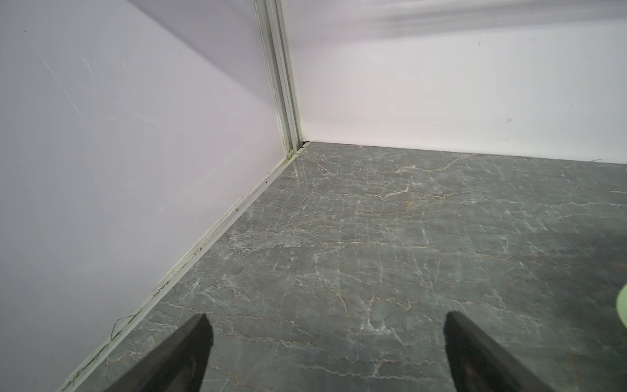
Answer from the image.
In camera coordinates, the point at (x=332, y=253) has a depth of 26.5 cm.
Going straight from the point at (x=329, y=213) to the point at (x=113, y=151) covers 25.1 cm.
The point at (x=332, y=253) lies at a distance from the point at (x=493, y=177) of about 25.8 cm.
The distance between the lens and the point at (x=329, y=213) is 32.1 cm.
